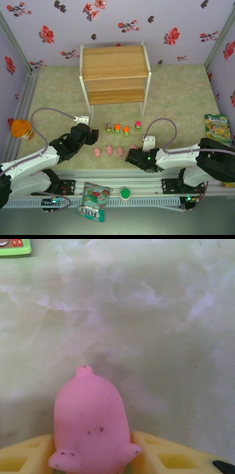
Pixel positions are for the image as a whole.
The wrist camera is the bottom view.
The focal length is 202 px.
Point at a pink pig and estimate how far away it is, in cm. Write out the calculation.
Pixel: (89, 430)
Endpoints: (54, 402), (127, 464)
Size in pixels = sqrt((127 - 54)^2 + (464 - 402)^2) = 96 px
Physical size ≈ 3.8 cm
Depth = focal length * physical size / size in pixels = 202 * 3.8 / 96 = 8.0 cm
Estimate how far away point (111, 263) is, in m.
0.122
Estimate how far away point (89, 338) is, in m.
0.110
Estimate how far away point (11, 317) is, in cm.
11.2
